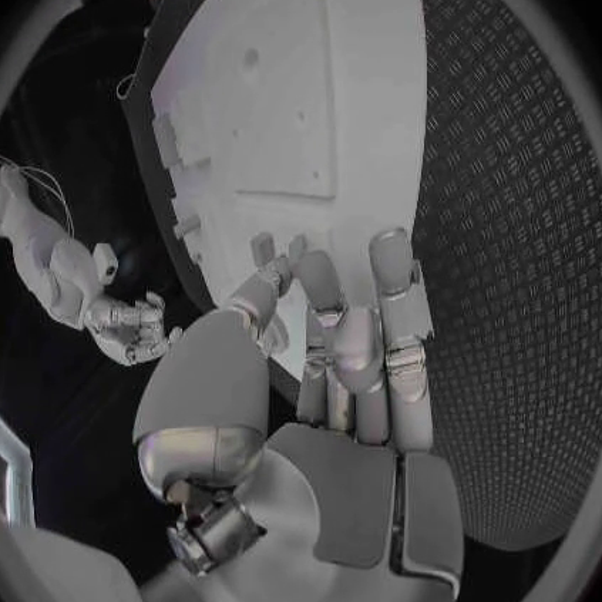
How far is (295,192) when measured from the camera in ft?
0.436

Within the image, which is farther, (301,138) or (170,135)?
(170,135)

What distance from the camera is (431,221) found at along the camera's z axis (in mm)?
93

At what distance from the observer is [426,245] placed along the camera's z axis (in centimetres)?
10.1

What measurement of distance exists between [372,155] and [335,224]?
49 millimetres

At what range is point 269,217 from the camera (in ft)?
0.537

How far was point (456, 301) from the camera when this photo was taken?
0.100 m

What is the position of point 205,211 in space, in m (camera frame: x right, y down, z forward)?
(-0.126, -0.097, 0.229)

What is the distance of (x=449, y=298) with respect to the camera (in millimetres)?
103

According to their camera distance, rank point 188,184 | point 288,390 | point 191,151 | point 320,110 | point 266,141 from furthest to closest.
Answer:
point 288,390 → point 188,184 → point 191,151 → point 266,141 → point 320,110

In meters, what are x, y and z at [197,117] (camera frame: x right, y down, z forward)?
(-0.107, -0.159, 0.152)

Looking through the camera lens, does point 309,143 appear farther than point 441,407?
No

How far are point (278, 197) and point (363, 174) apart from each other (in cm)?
7.6

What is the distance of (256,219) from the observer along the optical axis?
178 millimetres

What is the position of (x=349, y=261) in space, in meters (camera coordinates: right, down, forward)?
(0.037, -0.025, 0.146)

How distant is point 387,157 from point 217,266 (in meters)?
0.271

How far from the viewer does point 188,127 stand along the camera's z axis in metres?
0.161

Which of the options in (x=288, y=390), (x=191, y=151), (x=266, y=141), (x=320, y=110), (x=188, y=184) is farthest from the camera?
(x=288, y=390)

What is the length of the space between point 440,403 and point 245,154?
243mm

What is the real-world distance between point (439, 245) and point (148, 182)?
0.575m

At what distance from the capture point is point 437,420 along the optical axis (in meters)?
0.145

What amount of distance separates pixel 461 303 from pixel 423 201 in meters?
0.057

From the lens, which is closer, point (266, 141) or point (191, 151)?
point (266, 141)
